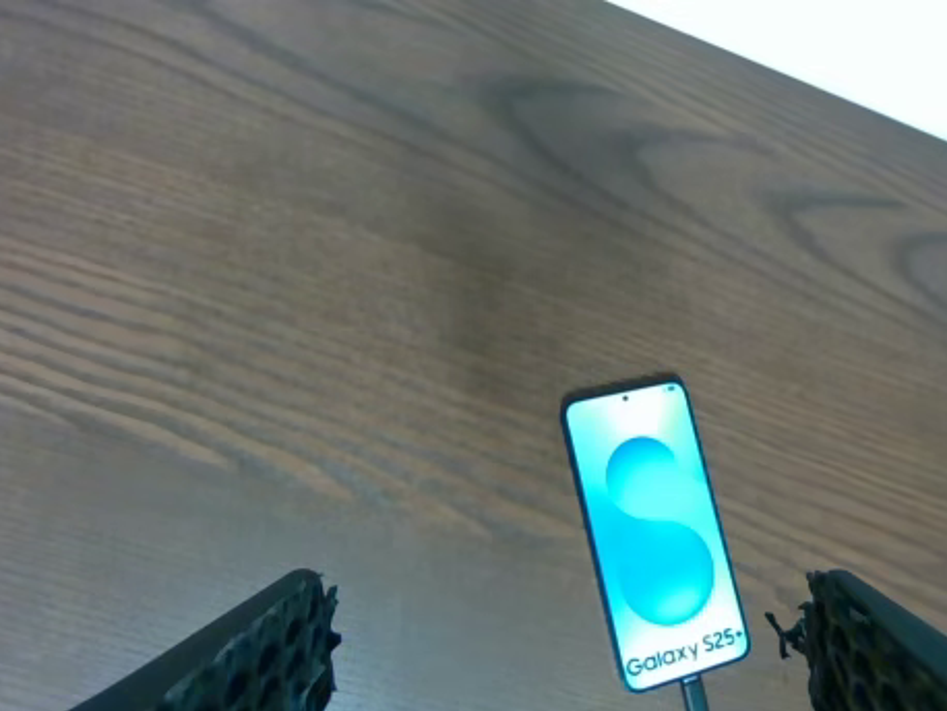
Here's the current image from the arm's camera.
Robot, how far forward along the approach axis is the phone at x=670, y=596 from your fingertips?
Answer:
20.0 cm
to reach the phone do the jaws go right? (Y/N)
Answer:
Y
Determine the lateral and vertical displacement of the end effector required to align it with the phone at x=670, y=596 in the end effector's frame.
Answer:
right 5.7 cm and down 19.3 cm
